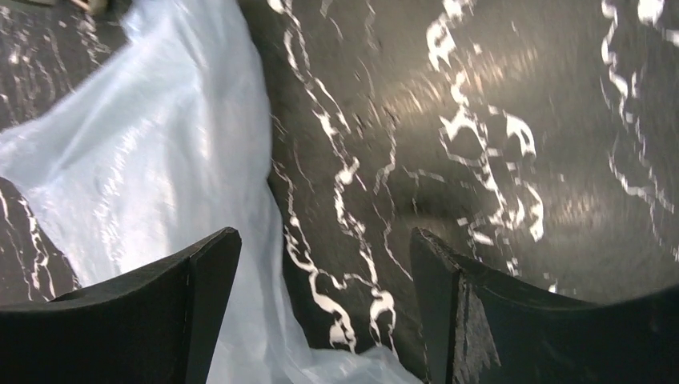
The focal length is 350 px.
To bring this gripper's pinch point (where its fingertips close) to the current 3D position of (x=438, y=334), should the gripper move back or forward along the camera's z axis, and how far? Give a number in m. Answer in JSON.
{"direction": "back", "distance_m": 0.040}

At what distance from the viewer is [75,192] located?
0.931 feet

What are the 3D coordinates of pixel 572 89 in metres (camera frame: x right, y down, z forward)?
(0.134, -0.061, 0.198)

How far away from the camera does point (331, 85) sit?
24.6 centimetres

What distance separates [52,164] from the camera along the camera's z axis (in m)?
0.282

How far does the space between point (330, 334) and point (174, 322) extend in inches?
8.25

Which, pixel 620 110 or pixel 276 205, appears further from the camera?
pixel 276 205

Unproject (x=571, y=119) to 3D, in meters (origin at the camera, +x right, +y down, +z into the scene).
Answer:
(0.135, -0.044, 0.200)

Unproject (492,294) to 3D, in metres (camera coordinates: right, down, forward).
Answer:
(0.034, 0.022, 0.077)

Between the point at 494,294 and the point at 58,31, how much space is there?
1.418 feet

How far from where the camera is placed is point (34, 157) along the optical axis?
28.0cm

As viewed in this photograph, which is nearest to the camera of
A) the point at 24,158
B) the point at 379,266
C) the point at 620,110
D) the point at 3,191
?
the point at 620,110

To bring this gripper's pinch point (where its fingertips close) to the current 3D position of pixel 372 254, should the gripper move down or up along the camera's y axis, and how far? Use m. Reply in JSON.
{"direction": "down", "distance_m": 0.026}

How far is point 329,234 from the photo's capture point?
0.873 ft

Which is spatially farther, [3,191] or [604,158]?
[3,191]

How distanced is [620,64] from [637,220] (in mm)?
89

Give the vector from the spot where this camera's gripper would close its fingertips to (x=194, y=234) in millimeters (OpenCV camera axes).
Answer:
(-85, 7, 71)

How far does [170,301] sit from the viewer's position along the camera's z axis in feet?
0.291

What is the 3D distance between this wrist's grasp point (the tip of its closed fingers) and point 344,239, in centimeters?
11.5

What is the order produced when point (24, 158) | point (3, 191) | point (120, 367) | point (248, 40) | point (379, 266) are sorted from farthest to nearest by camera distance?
point (3, 191) → point (24, 158) → point (379, 266) → point (248, 40) → point (120, 367)

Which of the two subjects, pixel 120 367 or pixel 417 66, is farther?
pixel 417 66

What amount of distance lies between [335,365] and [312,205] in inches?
4.49

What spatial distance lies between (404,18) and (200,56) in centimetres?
12.9

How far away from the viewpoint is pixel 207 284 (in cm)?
11.4

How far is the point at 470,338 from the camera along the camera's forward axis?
84 mm

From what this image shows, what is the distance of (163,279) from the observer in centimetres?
8.8

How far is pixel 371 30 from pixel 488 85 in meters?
0.085
